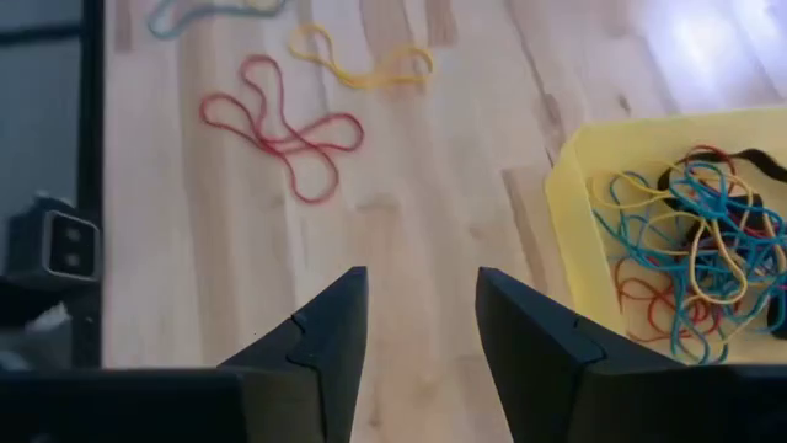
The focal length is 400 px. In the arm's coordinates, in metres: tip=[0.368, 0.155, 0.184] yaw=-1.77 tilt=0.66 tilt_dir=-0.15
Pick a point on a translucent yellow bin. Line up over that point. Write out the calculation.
Translucent yellow bin: pixel (616, 147)
Going straight down, the gripper lands at: (415, 322)
Gap right in the image ≈ 0.151 m
Gap up in the image ≈ 0.126 m
Image right, in the arm's axes = (cos(yaw), sin(yaw)) = (cos(-1.77), sin(-1.77)) = (-0.198, -0.980)
Image up, in the arm's axes = (-sin(yaw), cos(yaw)) = (0.980, -0.198)
Move = gap right × image right + gap up × image up = 0.151 × (-0.198, -0.980) + 0.126 × (0.980, -0.198) = (0.094, -0.173) m
New position = tip + move = (0.368, 0.155) + (0.094, -0.173) = (0.462, -0.018) m
Distance to move = √(0.094² + (-0.173)²) = 0.197 m
Lined up before the move (within 0.02 m)? 0.197 ≥ 0.02, so no
